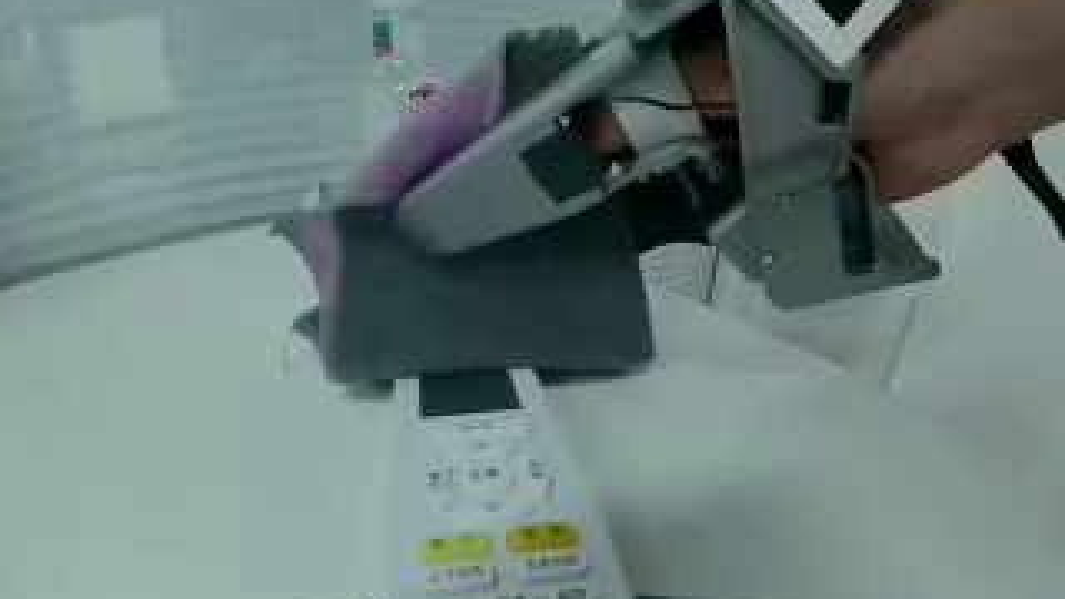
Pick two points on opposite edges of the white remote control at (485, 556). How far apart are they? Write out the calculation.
Actual span ≈ 4.6 cm
Endpoints: (391, 567), (613, 542)
Span in pixels = √((613 - 391)² + (567 - 542)²) = 223 px
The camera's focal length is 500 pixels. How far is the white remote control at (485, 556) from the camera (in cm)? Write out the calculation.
Distance = focal length · actual span / span in pixels = 500 · 4.6 / 223 = 10.3 cm
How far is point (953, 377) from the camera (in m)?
0.554
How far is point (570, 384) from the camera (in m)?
0.209
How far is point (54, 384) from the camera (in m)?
0.207
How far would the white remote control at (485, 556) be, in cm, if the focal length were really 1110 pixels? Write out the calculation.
Distance = focal length · actual span / span in pixels = 1110 · 4.6 / 223 = 22.9 cm
